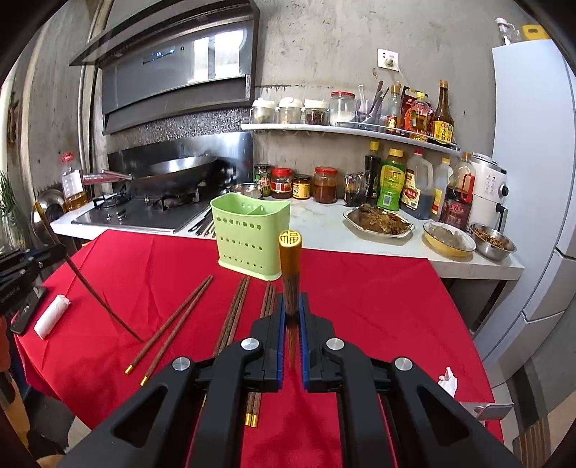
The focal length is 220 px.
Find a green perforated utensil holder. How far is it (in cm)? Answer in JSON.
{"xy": [248, 226], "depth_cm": 37.5}
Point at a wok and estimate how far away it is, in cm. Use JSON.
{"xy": [175, 176], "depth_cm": 60.6}
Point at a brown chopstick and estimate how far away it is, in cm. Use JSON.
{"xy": [166, 324], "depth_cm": 29.7}
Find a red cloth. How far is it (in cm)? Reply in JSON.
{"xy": [391, 306], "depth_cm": 35.5}
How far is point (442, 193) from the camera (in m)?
0.676
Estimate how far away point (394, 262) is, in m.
0.475
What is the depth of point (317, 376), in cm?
6.0
